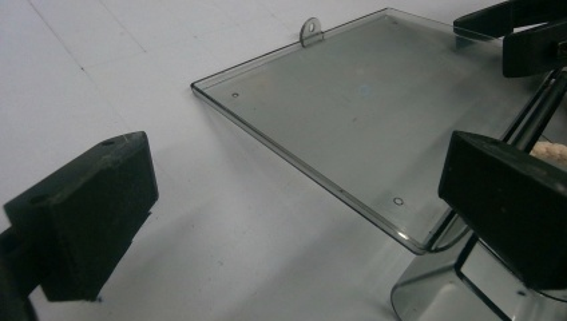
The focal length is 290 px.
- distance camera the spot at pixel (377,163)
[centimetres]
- approx. 15.0 cm
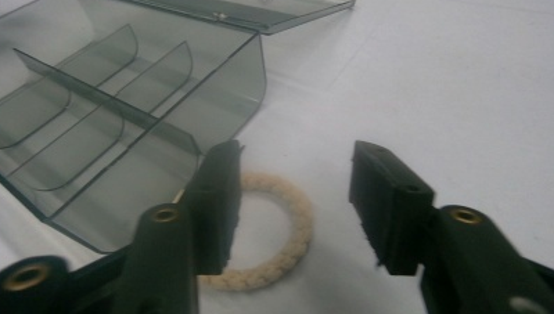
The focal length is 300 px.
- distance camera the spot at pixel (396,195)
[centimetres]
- approx. 7.0 cm
